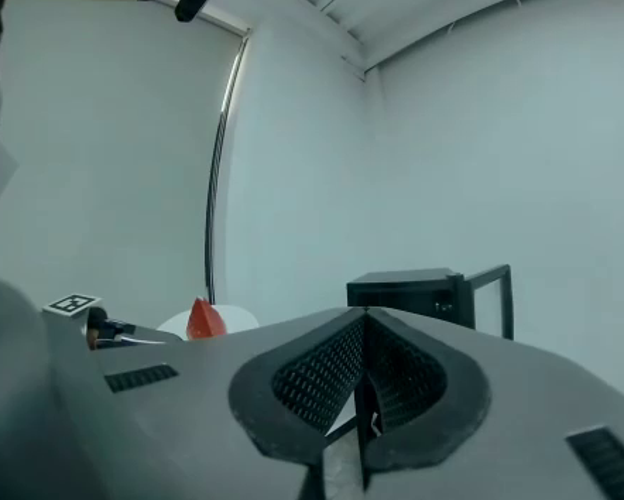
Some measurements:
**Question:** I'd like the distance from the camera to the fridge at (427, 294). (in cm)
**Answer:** The camera is 62.9 cm from the fridge at (427, 294).

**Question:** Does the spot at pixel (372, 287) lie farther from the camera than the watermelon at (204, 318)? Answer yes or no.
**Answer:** Yes

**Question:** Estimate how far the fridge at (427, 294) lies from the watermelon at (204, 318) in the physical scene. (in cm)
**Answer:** Somewhere around 62.2 cm.

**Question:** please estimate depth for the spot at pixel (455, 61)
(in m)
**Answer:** Close to 0.845 m.

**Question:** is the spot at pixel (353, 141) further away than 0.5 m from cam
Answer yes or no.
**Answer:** Yes

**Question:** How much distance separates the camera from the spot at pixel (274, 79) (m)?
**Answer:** Its depth is about 0.979 m.

